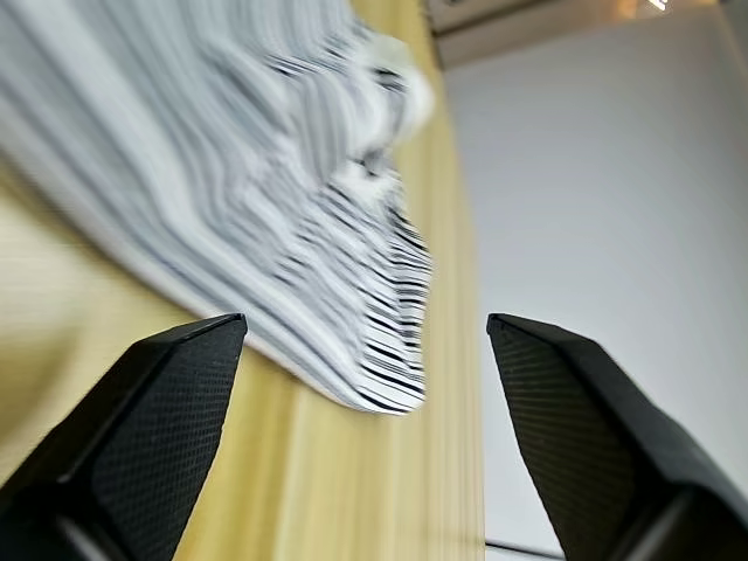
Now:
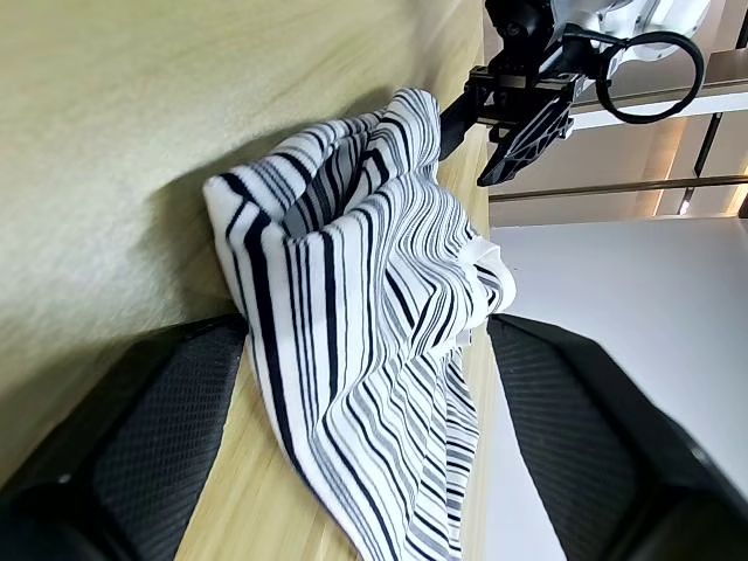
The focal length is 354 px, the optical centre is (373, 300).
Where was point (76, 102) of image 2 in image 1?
out of view
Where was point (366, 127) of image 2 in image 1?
out of view
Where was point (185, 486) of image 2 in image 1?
on the gripper
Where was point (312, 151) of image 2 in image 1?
out of view
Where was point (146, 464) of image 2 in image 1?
on the gripper
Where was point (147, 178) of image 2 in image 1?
out of view
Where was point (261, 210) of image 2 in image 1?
out of view
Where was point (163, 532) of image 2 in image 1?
on the gripper
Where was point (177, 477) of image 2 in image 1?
on the gripper
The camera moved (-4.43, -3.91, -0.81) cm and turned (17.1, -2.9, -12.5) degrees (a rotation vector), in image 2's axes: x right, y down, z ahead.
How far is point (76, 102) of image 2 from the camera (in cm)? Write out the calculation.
Same point in image 1: out of view, so can't triangulate
Depth ~ 6.4 cm
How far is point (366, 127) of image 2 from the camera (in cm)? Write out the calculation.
Same point in image 1: out of view, so can't triangulate
Depth ~ 14.8 cm
